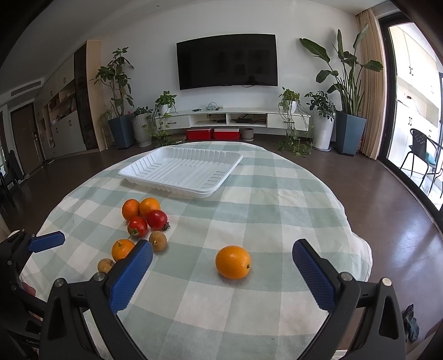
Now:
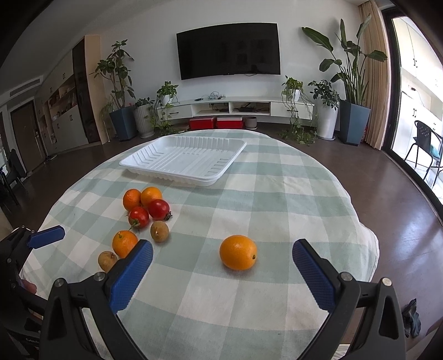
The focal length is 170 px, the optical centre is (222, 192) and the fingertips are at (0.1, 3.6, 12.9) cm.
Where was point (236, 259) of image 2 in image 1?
[231, 268]
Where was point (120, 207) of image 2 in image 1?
[119, 216]
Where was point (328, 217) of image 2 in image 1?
[320, 228]
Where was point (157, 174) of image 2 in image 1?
[156, 185]
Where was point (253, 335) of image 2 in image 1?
[248, 340]
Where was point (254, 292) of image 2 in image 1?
[249, 299]
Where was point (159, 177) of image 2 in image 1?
[157, 187]
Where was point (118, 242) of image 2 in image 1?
[117, 250]
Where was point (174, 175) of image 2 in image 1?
[172, 186]
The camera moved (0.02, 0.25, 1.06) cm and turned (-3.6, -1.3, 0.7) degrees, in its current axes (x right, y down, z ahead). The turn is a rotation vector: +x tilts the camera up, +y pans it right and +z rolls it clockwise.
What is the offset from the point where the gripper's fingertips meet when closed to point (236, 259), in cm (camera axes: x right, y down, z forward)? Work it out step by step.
In image 1: (231, 268)
Lens distortion: small
Without the rotation = (231, 268) rotated by (3.6, 1.3, -0.7) degrees = (235, 255)
Shift in y = 255 − 259 = -4 px, too small to triangulate
Depth ≈ 15.9 cm
Right of the camera ≈ 1.4 cm
Down from the camera ≈ 6.6 cm
Offset = (right, down, depth) − fingertips = (1.4, 6.6, 15.9) − (0.1, 3.6, 12.9) = (1.3, 3.0, 3.0) cm
If I closed now, would that point be between the fingertips? no
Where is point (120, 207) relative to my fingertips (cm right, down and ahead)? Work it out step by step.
In image 1: (119, 216)
Lens distortion: too large to triangulate
Depth ≈ 27.6 cm
Right of the camera ≈ -18.9 cm
Down from the camera ≈ 2.9 cm
Offset = (right, down, depth) − fingertips = (-18.9, 2.9, 27.6) − (0.1, 3.6, 12.9) = (-19.0, -0.7, 14.7) cm
If I closed now, would that point be between the fingertips? no
